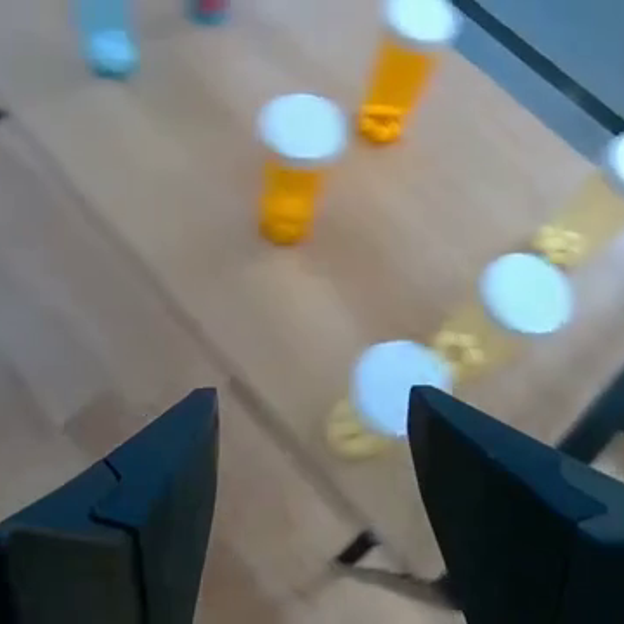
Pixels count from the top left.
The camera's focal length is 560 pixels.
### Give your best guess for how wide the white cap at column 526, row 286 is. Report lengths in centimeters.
2.7 centimeters

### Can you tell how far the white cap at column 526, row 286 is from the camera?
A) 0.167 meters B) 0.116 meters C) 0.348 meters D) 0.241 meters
A)

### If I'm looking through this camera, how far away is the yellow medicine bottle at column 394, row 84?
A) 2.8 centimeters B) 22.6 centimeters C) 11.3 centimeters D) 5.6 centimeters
B)

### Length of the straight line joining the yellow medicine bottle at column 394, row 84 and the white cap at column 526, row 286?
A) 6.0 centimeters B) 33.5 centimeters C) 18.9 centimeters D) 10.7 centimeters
D)

